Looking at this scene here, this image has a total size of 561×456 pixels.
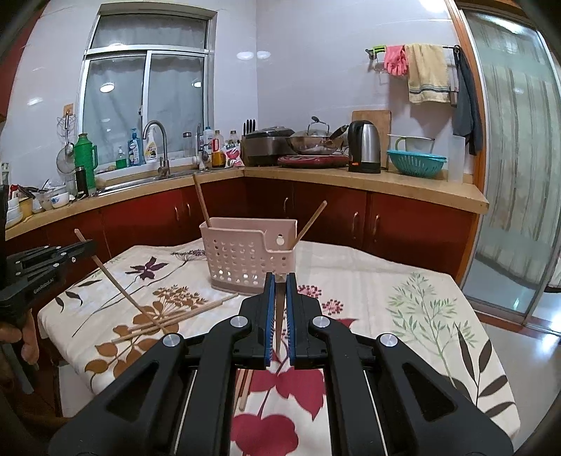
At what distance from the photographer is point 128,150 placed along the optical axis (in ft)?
3.704

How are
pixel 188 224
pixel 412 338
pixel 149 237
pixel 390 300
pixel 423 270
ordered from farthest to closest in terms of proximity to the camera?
pixel 188 224
pixel 149 237
pixel 423 270
pixel 390 300
pixel 412 338

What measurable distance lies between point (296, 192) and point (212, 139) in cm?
87.2

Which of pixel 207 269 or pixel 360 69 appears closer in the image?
pixel 207 269

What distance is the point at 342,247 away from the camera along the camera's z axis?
67.1 cm

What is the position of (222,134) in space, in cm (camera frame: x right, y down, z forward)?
(-42.3, -66.1, 143.0)

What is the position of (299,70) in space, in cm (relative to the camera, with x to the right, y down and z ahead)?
(13.9, -117.9, 132.8)

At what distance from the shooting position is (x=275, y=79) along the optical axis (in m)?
1.514

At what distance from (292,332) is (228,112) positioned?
183.6 cm

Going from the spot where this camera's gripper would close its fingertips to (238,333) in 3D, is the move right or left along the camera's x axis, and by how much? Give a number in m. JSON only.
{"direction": "left", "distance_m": 0.017}

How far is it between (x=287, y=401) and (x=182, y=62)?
2160 mm

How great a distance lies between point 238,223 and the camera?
0.443 metres

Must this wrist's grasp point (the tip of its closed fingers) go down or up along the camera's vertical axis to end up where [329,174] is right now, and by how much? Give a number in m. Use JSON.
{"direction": "up", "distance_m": 0.228}

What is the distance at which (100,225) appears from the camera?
0.688 m

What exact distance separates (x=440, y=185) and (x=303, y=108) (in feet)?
3.772

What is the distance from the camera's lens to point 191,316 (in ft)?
1.185

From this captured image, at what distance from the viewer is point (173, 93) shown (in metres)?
1.374

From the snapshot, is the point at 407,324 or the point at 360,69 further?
the point at 360,69

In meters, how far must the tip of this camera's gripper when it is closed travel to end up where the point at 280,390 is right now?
0.203

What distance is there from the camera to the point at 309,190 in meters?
0.871

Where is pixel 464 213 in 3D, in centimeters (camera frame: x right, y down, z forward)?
(53.4, -3.8, 45.8)

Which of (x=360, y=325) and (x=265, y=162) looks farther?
(x=265, y=162)

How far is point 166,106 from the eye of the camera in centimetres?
137.0

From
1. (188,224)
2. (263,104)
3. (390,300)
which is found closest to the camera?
(390,300)

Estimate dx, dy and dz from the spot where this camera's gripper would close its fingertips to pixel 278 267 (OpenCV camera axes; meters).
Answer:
(-0.005, 0.041, 0.269)

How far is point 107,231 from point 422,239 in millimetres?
1213

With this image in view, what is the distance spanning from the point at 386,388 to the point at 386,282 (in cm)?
44.9
